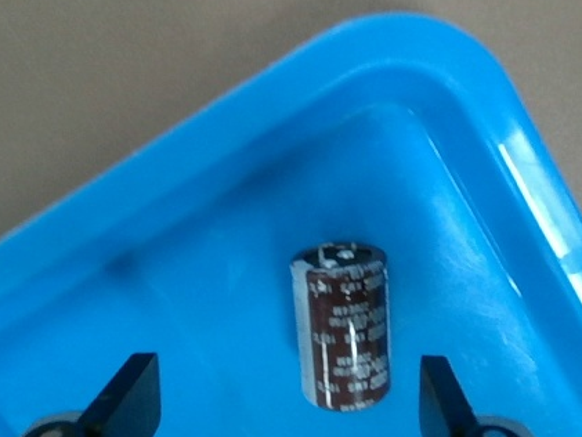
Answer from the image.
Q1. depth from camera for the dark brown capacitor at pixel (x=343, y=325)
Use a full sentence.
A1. Along the camera's viewing axis, the dark brown capacitor at pixel (x=343, y=325) is 0.159 m out.

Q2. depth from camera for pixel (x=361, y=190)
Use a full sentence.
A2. Along the camera's viewing axis, pixel (x=361, y=190) is 0.177 m out.

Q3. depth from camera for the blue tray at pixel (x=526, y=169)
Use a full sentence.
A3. Along the camera's viewing axis, the blue tray at pixel (x=526, y=169) is 0.140 m out.

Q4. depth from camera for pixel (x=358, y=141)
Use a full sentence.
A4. Along the camera's viewing axis, pixel (x=358, y=141) is 0.172 m out.

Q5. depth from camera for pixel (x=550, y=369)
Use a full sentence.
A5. Along the camera's viewing axis, pixel (x=550, y=369) is 0.188 m out.

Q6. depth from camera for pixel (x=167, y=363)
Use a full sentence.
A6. Along the camera's viewing axis, pixel (x=167, y=363) is 0.202 m out.

